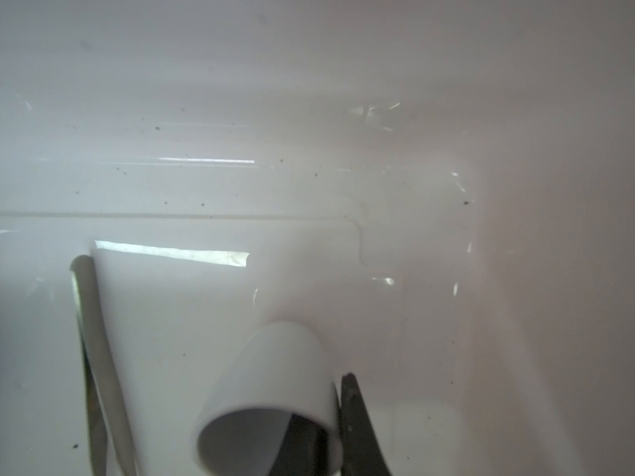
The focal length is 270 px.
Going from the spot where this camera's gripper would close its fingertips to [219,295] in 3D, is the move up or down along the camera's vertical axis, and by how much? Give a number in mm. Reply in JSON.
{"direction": "up", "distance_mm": 28}

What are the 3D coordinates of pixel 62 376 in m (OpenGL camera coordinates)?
(-0.109, -0.056, -0.118)

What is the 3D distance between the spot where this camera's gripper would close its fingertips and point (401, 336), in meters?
0.047

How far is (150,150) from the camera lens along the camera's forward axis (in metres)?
0.100

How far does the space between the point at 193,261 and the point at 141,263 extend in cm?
2.1

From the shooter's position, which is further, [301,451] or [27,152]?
[27,152]

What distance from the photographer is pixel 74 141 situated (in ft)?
0.326

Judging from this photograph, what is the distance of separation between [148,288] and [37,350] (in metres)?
0.053

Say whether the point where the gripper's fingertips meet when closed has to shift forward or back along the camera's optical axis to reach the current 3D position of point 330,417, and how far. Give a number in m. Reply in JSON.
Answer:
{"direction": "back", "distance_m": 0.022}

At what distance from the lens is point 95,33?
3.60 inches

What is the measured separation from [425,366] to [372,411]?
33 mm

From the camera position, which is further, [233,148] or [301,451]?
[233,148]

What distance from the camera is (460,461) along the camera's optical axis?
136 mm

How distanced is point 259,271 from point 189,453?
9.1 cm

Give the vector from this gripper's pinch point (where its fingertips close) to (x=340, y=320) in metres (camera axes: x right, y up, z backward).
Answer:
(0.008, 0.016, -0.025)

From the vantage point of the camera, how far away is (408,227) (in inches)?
4.42

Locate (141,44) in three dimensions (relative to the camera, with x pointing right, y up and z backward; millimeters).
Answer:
(-60, 62, -92)

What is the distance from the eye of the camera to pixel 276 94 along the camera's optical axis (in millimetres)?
98

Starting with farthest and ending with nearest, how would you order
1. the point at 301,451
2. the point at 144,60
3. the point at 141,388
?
the point at 141,388, the point at 144,60, the point at 301,451

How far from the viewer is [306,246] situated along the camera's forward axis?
4.41 inches

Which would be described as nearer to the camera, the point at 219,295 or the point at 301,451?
the point at 301,451

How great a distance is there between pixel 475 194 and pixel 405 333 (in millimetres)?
65

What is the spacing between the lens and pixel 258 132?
0.101 m

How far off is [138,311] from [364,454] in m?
0.103

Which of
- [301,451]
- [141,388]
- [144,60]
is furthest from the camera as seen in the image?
[141,388]

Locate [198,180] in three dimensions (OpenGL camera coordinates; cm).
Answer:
(-4.5, 2.1, -10.3)

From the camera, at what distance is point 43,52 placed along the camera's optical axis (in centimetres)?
9.2
